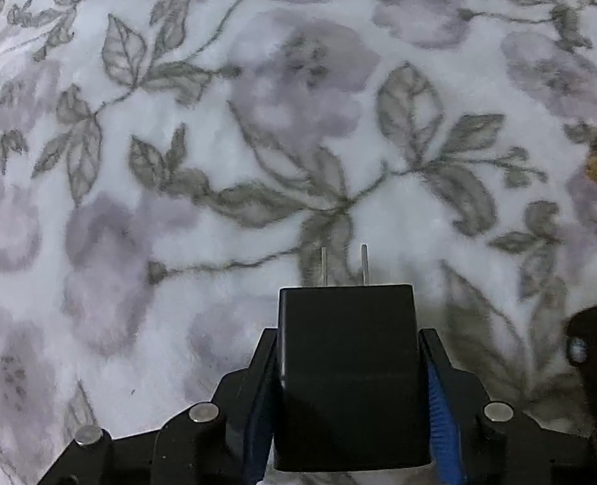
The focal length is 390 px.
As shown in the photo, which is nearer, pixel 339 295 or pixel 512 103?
pixel 339 295

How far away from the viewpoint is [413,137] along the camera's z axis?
145 millimetres

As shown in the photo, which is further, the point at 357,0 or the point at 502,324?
the point at 357,0

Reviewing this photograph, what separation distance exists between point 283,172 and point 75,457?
117 mm

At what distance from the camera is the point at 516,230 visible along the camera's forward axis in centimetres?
13.4

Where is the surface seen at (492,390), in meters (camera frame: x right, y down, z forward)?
(0.069, 0.054, 0.122)

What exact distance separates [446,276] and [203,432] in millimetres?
99

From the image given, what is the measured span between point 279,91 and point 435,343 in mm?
115

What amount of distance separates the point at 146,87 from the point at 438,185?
13.5 cm

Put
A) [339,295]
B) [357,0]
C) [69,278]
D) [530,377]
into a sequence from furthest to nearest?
[357,0] > [69,278] > [530,377] > [339,295]

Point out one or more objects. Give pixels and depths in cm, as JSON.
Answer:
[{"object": "black charger", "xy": [351, 375], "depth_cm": 9.2}]

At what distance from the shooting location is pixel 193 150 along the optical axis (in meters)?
0.151

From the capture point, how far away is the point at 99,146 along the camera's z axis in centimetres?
15.5

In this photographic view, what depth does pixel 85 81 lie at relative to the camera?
16.6 centimetres

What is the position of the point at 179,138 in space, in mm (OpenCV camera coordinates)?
(-50, -43, 153)

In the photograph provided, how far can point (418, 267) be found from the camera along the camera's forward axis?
0.134 meters

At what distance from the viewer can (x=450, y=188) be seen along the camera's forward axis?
140 millimetres

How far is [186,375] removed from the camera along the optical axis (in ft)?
0.431
